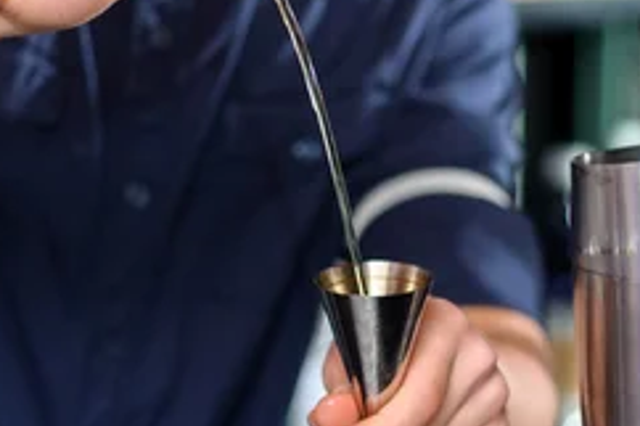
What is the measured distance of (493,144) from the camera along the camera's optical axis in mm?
1681

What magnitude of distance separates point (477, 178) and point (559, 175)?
1.17 meters

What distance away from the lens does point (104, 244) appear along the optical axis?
1.69 metres

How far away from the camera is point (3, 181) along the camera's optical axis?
168 cm

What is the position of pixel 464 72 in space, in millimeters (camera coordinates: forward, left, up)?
(1742, -120, 117)

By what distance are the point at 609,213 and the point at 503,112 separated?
2.06 feet

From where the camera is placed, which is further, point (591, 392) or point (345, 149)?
point (345, 149)

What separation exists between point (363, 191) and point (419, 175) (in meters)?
0.07

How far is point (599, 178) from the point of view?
43.3 inches

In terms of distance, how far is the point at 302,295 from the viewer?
177 centimetres

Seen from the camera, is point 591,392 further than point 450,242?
No

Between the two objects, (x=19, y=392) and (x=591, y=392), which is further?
(x=19, y=392)

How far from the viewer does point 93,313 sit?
66.8 inches

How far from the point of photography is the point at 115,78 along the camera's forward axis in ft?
5.55

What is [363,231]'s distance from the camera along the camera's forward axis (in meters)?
1.65

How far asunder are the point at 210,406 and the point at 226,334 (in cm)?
6

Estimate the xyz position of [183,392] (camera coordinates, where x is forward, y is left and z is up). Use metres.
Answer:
(1.72, 0.11, -0.15)

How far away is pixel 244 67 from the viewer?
5.69 feet

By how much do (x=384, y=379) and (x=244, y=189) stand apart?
658 mm

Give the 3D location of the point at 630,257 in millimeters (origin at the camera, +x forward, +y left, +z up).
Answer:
(1099, -163, -24)

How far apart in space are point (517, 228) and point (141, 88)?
33 centimetres
